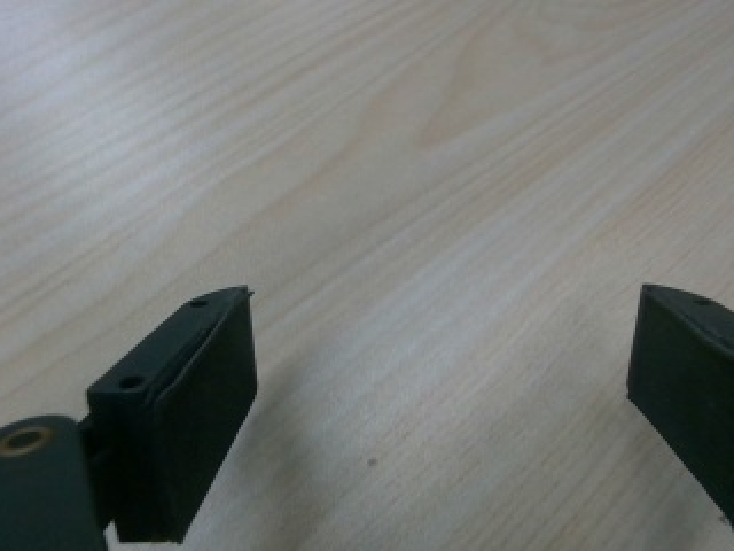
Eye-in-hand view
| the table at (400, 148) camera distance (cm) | 14.9 |
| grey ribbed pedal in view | 0. |
